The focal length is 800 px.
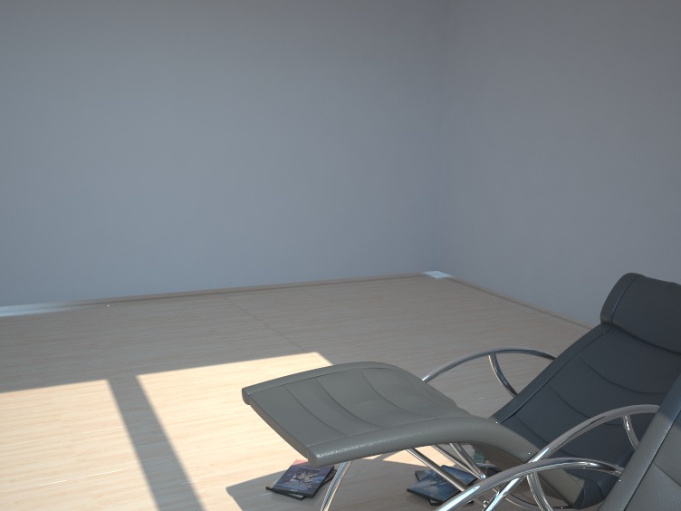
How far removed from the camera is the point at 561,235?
649 centimetres

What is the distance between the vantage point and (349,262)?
7702 mm

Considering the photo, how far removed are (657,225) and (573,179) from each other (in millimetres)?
920

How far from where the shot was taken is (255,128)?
23.1 ft

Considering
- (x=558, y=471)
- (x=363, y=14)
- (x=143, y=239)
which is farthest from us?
(x=363, y=14)

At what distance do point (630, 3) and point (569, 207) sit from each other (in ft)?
5.22

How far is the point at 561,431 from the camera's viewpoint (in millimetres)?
3170

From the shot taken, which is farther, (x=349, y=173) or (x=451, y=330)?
(x=349, y=173)

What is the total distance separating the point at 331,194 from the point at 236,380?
2947mm

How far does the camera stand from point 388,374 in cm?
293

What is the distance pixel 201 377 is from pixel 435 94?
4.07m

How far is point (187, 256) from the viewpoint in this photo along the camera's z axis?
698 centimetres

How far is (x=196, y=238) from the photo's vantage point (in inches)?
275

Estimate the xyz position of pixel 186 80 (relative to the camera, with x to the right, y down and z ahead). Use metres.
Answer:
(-1.26, -1.43, 6.71)

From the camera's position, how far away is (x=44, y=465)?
3.73 meters

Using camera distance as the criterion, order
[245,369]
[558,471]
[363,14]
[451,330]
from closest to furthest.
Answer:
[558,471]
[245,369]
[451,330]
[363,14]

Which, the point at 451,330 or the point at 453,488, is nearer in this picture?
the point at 453,488

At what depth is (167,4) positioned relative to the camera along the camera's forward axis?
6.55m

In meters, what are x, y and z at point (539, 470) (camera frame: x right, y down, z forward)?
(0.57, 0.62, 2.27)

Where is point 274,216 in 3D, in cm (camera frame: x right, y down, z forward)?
(-59, -34, 728)

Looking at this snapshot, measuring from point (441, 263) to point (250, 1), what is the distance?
10.2 feet

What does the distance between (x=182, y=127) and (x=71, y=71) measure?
3.09ft

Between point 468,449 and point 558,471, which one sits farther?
point 468,449
